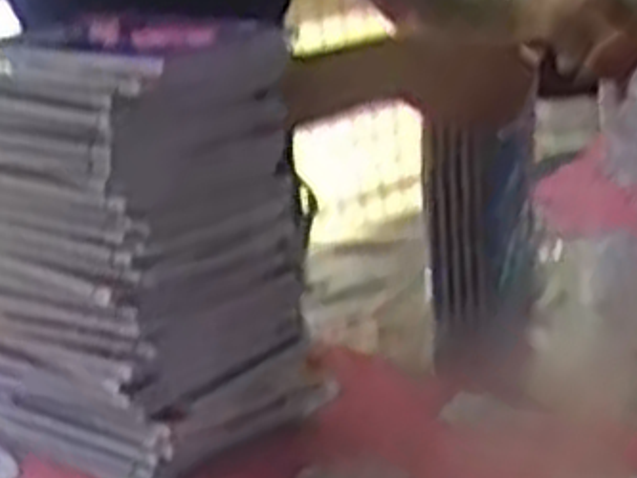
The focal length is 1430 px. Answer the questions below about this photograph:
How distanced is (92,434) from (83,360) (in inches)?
2.22

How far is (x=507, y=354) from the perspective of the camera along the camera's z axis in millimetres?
1389

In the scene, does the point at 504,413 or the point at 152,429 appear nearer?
the point at 152,429

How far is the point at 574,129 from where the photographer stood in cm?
275.7

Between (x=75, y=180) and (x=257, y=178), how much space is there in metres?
0.156

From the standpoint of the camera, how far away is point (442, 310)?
1392mm

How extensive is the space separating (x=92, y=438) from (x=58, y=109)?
23.5 centimetres

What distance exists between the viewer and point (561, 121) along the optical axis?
9.121 feet

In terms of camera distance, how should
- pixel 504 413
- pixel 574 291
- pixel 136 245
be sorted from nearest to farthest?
pixel 136 245
pixel 504 413
pixel 574 291

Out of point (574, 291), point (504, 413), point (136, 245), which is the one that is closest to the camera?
point (136, 245)

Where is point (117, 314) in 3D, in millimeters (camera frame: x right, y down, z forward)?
(-130, 49, 923)

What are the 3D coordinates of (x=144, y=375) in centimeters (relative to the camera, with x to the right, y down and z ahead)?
(-11.6, 9.1, 94.7)

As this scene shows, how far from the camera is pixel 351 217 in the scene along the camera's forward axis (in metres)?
2.560

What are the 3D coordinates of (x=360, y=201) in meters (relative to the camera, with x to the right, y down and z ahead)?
(0.074, -0.065, 2.532)

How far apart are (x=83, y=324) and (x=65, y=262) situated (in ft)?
0.141

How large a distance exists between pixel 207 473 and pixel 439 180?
45.2 centimetres

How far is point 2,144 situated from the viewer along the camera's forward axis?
964mm

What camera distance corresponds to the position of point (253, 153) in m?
1.023

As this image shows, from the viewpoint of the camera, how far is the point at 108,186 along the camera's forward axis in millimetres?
914

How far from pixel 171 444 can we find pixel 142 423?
0.081 feet

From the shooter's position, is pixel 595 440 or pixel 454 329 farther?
pixel 454 329

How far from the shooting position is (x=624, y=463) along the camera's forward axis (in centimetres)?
95.2
